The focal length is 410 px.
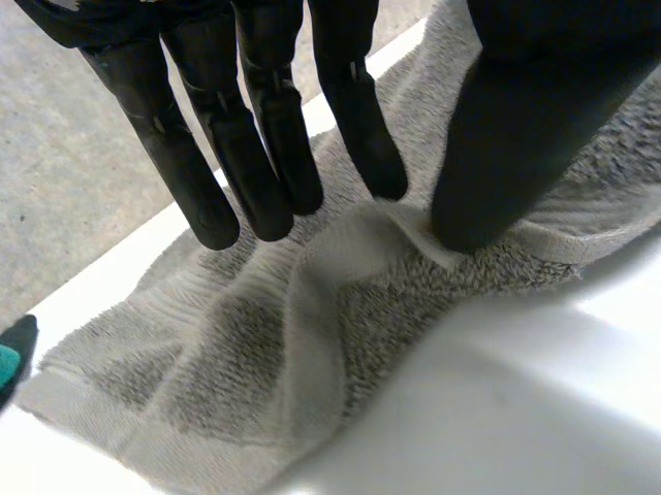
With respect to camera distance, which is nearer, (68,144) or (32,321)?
(32,321)

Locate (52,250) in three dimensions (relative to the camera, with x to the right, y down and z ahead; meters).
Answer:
(-0.385, -0.001, 0.554)

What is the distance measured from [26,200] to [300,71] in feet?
1.493

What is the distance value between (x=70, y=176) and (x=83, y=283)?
16.4 cm

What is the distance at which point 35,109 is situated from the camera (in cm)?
52.0

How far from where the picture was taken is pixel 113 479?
0.161 m

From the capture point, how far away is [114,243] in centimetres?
59.1

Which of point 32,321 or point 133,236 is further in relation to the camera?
point 133,236

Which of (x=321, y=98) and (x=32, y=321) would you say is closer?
(x=32, y=321)

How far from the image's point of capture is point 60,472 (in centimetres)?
18.2

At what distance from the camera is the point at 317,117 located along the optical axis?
0.538 metres

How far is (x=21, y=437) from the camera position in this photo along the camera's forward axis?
228 mm

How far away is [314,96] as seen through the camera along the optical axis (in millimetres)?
714

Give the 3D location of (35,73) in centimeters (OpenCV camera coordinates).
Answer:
(-37.8, -22.7, 51.4)

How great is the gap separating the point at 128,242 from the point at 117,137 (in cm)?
15.6

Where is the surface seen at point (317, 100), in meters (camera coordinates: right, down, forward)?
(-0.023, -0.248, 0.665)

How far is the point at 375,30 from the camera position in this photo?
756 millimetres

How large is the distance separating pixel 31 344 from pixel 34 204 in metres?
0.265

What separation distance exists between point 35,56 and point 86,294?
1.070ft

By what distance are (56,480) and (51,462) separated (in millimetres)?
18

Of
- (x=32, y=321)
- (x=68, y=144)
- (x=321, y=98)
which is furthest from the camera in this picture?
(x=321, y=98)

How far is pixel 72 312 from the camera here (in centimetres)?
39.1

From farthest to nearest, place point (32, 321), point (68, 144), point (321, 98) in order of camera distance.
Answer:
point (321, 98)
point (68, 144)
point (32, 321)
